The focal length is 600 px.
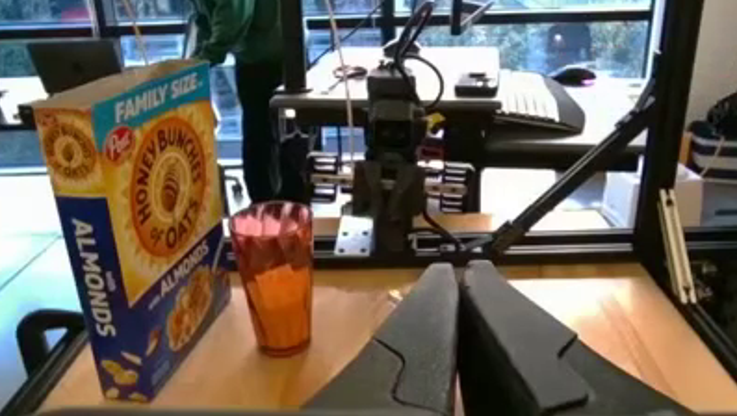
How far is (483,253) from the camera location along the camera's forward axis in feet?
2.72

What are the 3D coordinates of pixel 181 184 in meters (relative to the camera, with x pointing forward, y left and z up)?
(0.640, 0.197, 0.025)

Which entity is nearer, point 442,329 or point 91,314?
point 442,329

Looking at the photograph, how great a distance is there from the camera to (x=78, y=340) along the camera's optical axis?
27.50 inches

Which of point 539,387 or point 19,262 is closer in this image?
point 539,387

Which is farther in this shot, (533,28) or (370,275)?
(533,28)

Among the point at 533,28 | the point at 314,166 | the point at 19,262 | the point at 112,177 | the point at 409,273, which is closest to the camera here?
the point at 112,177

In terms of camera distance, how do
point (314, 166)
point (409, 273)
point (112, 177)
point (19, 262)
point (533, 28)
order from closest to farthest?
1. point (112, 177)
2. point (314, 166)
3. point (409, 273)
4. point (19, 262)
5. point (533, 28)

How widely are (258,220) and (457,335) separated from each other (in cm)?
60.0

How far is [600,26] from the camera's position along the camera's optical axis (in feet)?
10.98

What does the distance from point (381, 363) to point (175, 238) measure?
0.60 metres

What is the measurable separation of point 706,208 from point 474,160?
2129 millimetres

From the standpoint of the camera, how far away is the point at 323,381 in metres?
0.64

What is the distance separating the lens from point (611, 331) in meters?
0.69

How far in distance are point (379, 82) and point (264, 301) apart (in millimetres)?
274

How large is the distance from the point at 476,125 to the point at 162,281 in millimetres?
693

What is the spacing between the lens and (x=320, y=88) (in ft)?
3.99

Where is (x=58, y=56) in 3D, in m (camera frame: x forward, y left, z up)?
(2.061, 1.056, 0.518)

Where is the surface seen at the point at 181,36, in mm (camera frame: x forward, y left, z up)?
(3322, 1035, 953)

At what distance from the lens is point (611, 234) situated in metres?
0.86

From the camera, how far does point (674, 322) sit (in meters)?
0.70

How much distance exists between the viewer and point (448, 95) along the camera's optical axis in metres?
1.16

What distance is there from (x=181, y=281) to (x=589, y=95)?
1.10 m
